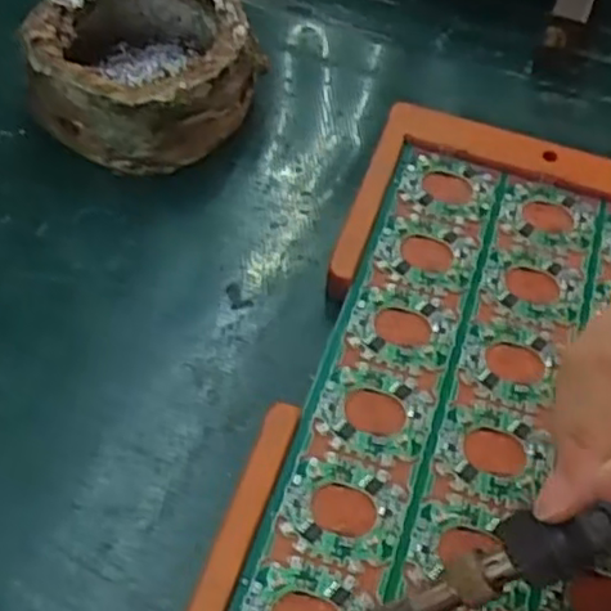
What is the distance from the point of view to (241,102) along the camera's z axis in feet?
1.08

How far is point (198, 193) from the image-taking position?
320 millimetres

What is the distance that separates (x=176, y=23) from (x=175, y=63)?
2.6 cm

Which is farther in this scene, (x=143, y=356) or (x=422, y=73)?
(x=422, y=73)

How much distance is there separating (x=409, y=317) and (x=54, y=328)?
123 millimetres

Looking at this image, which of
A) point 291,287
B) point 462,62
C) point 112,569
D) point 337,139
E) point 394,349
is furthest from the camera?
point 462,62

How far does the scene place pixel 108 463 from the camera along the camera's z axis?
0.26 meters

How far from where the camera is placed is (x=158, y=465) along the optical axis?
0.851 ft

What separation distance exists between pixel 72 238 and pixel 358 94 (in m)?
0.14

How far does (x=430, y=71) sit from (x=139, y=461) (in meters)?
0.22

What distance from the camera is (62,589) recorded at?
236 millimetres

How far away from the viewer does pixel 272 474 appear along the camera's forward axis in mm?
247

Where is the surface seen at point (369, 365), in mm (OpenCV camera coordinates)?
(21, 20, 272)

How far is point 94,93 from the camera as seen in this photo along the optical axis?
293 millimetres

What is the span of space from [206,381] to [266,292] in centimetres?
4.2

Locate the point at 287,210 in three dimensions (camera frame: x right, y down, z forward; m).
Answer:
(-0.007, -0.037, 0.319)

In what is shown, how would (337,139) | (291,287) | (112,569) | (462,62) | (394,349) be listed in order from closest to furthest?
(112,569) → (394,349) → (291,287) → (337,139) → (462,62)

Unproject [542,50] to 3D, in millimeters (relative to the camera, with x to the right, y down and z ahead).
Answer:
(106, -114, 366)

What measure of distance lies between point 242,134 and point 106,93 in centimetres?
6.4

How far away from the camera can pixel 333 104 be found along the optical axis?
1.156 feet

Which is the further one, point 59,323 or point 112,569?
point 59,323

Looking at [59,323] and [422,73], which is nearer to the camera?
[59,323]

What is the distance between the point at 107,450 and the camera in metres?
0.26
